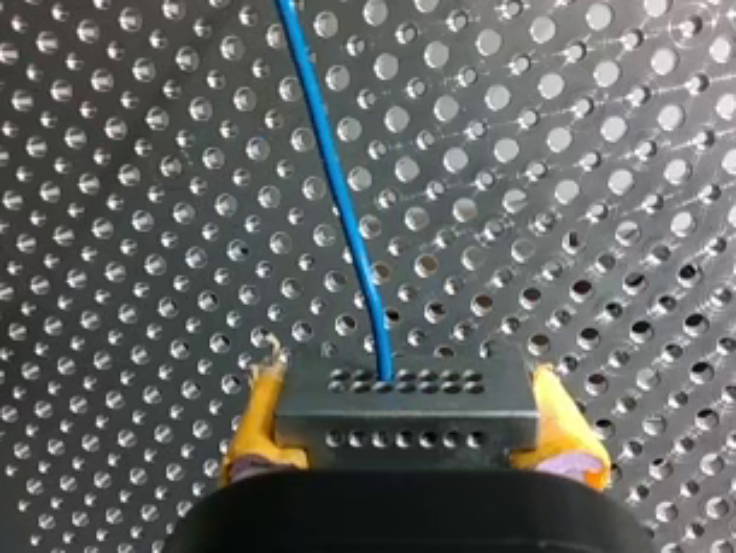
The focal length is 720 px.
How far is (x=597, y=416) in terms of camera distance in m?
0.298

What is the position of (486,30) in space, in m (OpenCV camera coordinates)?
(0.044, -0.092, 0.272)

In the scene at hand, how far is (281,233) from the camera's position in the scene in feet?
1.017

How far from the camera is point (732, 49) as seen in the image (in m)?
0.256

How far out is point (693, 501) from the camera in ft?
0.977

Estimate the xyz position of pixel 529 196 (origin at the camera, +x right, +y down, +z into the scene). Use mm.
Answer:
(63, -31, 283)

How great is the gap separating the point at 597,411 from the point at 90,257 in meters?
0.233

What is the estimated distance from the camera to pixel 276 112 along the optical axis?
29.8cm

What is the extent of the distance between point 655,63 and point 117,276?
24.2 cm

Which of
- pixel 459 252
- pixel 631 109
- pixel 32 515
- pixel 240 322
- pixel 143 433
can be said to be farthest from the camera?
pixel 32 515

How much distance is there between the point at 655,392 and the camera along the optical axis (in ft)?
0.951

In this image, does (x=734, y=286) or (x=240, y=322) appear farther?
(x=240, y=322)

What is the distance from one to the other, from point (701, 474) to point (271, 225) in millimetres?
206

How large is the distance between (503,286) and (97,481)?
0.224 m

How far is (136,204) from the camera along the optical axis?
0.322 meters

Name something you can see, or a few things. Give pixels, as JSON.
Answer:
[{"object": "blue cable", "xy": [331, 177]}, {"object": "dark connector block", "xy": [406, 406]}]

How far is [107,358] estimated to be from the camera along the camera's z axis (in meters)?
0.349

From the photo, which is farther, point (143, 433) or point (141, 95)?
point (143, 433)
